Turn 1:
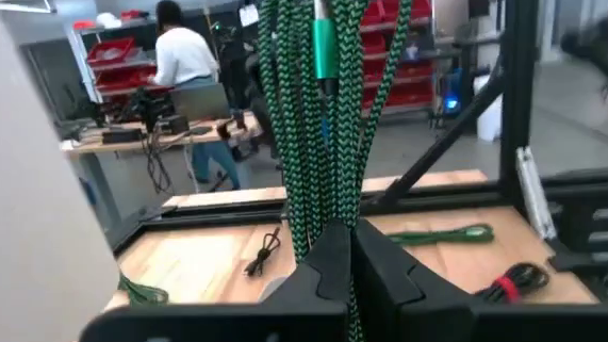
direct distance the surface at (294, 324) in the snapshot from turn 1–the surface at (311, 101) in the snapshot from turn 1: 86 mm
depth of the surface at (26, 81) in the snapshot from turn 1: 213 mm
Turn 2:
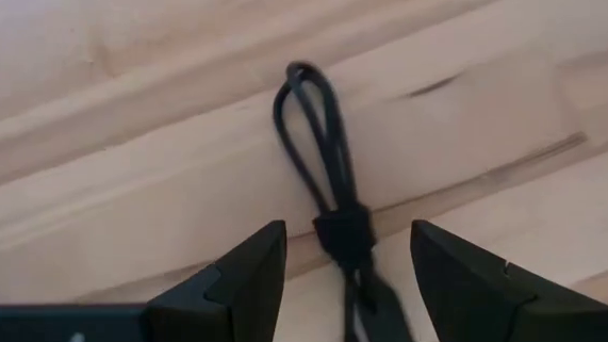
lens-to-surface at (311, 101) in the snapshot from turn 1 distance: 112 mm
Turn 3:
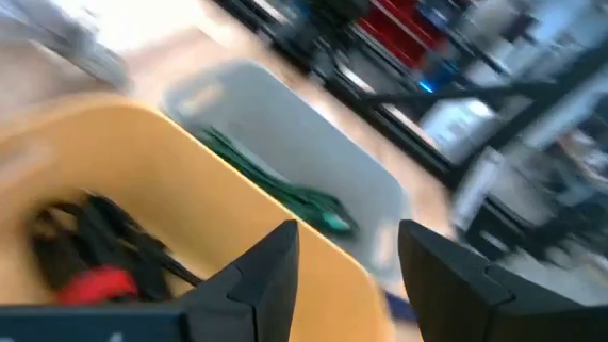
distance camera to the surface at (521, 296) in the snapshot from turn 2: 59 mm
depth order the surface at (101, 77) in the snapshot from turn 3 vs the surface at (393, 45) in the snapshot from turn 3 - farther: The surface at (393, 45) in the snapshot from turn 3
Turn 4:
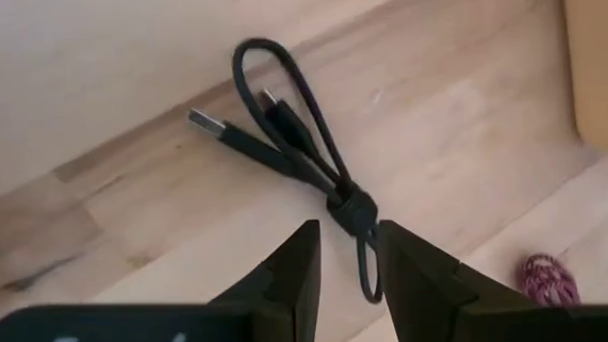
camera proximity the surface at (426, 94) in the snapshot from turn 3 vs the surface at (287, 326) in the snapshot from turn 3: The surface at (287, 326) in the snapshot from turn 3
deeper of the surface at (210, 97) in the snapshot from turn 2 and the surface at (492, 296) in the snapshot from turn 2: The surface at (210, 97) in the snapshot from turn 2
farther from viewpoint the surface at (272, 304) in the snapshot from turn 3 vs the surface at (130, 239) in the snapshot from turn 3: The surface at (130, 239) in the snapshot from turn 3
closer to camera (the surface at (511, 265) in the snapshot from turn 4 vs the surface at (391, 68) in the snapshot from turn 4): The surface at (391, 68) in the snapshot from turn 4
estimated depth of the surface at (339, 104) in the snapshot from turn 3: 607 mm
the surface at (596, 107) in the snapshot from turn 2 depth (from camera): 130 mm
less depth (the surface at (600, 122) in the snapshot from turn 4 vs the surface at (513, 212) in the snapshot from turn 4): The surface at (600, 122) in the snapshot from turn 4
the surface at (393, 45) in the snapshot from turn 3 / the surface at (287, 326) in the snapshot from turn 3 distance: 4427 mm
